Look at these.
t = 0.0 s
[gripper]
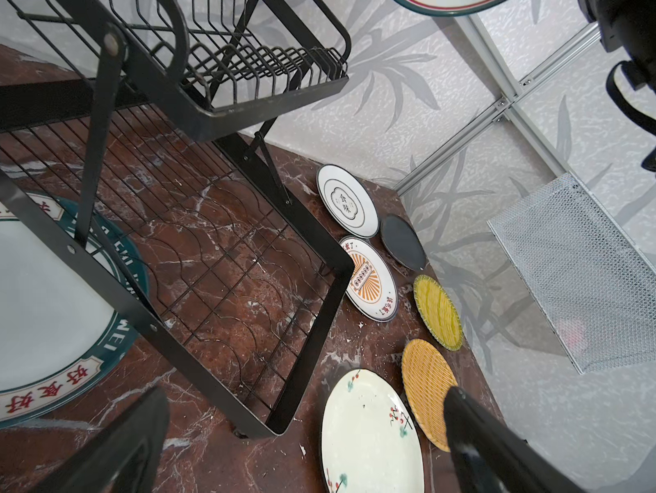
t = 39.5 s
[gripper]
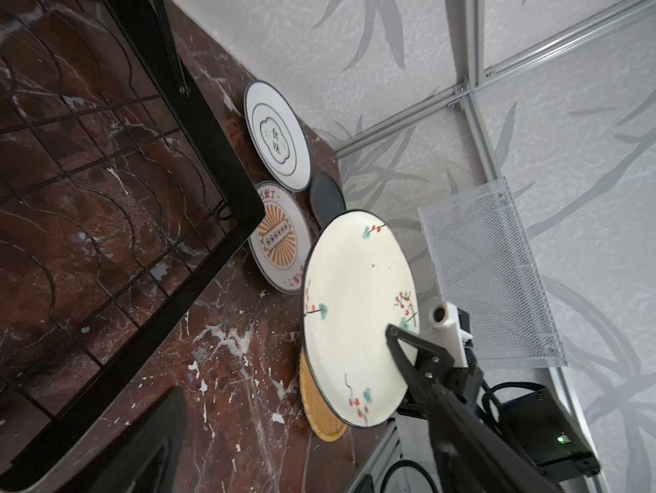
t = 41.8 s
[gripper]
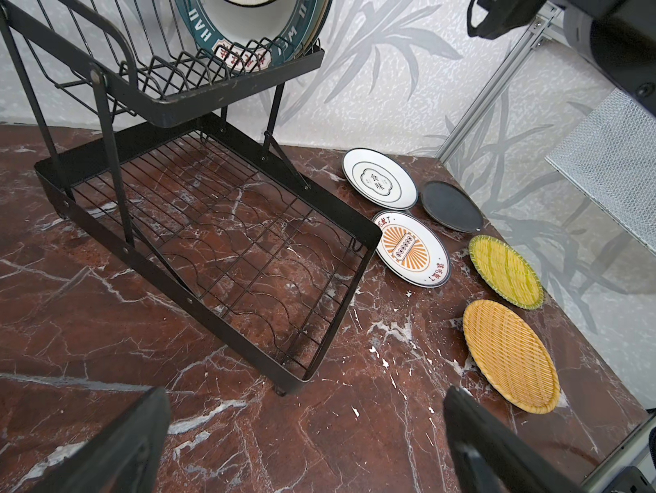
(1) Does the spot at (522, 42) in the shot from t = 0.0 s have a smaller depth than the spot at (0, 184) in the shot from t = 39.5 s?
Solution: no
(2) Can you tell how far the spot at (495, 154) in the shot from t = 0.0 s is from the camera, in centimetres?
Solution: ~81.8 centimeters
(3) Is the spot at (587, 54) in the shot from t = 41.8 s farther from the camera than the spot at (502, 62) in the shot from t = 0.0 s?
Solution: no
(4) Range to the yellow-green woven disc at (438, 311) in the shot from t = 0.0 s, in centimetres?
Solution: ~72.5 centimeters
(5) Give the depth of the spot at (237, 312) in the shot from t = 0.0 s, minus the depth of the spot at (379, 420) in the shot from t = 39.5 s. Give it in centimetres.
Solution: 9.5 centimeters
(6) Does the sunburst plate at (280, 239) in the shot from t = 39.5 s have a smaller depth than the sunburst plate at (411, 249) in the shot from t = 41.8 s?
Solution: yes
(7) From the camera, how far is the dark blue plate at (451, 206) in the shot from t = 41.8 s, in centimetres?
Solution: ~73.8 centimeters
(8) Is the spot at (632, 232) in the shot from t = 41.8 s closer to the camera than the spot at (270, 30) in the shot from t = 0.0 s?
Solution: no
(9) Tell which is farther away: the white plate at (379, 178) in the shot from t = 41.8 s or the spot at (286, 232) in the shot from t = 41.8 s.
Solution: the white plate at (379, 178) in the shot from t = 41.8 s
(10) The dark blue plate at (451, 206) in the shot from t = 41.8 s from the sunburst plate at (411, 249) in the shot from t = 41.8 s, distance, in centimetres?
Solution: ~23.6 centimeters
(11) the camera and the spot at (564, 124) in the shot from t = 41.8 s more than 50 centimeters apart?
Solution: yes
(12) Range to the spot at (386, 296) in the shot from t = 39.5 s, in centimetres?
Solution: ~33.3 centimeters
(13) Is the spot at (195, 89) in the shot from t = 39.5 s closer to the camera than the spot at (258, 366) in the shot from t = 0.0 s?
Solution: yes
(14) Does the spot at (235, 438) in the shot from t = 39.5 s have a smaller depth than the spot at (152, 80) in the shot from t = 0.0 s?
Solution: no
